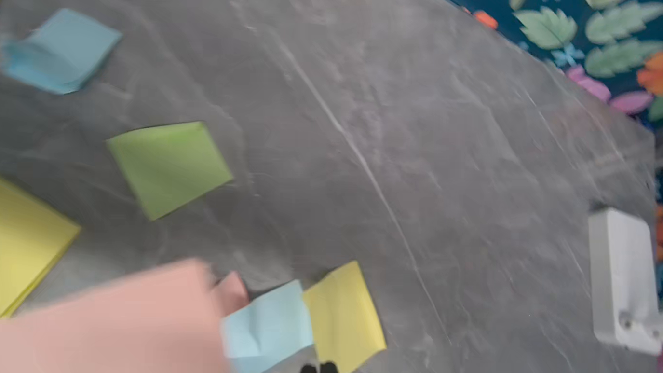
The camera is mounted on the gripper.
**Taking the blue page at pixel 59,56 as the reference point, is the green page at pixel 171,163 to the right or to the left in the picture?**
right

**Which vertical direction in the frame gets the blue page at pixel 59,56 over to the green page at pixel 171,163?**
down

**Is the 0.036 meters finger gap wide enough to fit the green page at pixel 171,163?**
no

